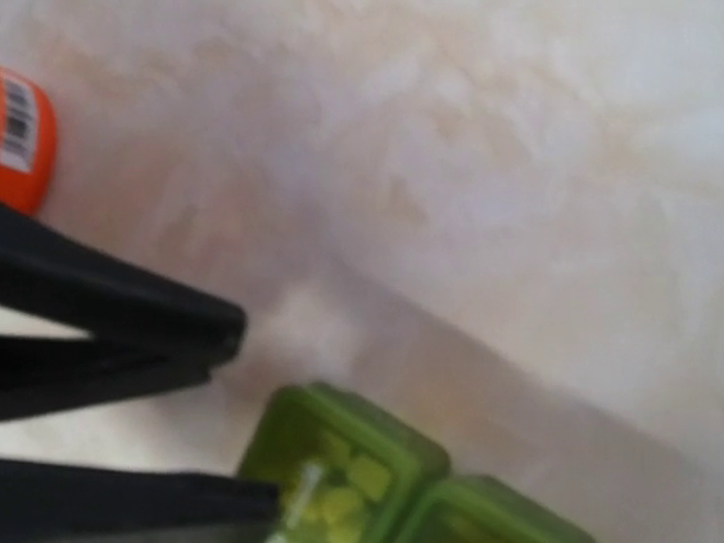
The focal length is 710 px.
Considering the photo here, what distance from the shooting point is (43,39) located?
200mm

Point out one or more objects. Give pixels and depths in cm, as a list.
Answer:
- box (501,532): 9.6 cm

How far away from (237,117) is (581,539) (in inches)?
4.51

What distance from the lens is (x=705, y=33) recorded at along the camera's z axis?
0.386ft

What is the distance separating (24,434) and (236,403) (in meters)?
0.07

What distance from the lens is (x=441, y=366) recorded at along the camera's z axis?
129 mm

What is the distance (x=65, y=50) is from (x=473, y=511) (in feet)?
0.56

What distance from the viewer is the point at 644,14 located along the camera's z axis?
0.12 metres

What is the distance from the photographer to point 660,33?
12.1cm

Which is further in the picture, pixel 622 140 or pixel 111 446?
pixel 111 446

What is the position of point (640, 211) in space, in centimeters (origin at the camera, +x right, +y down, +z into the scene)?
(4.9, -1.0, 11.8)

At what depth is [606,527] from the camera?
0.366 feet

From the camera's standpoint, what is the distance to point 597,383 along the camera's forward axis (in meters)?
0.12

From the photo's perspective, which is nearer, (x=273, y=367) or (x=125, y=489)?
(x=125, y=489)

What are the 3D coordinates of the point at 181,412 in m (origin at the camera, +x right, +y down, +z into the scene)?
(-0.040, 0.031, 0.153)

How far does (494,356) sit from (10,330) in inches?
5.22

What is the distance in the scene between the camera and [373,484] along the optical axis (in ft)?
0.35

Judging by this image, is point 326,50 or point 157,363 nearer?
point 157,363
